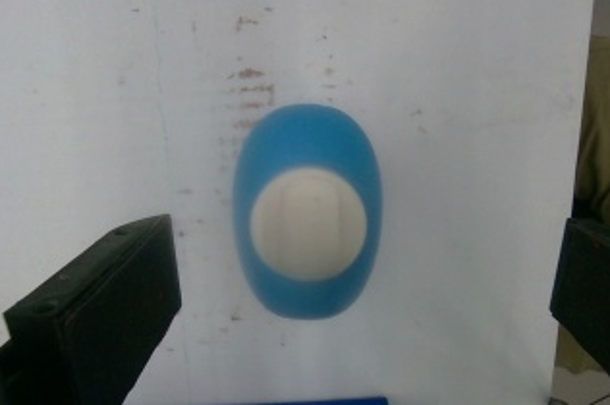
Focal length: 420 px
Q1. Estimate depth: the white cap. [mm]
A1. 106 mm.

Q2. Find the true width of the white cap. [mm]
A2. 31 mm.

